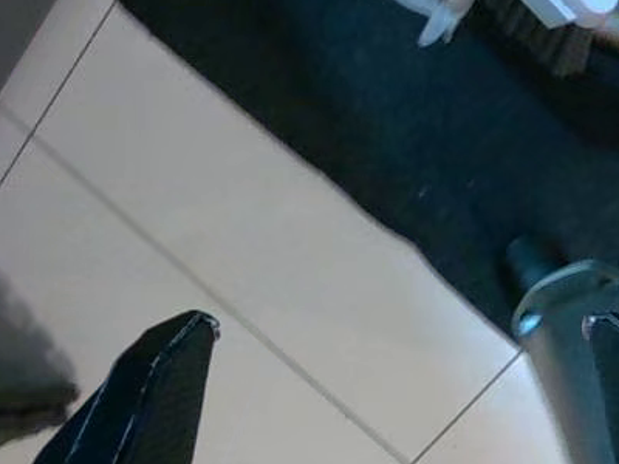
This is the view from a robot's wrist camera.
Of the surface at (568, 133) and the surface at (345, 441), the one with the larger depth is the surface at (345, 441).
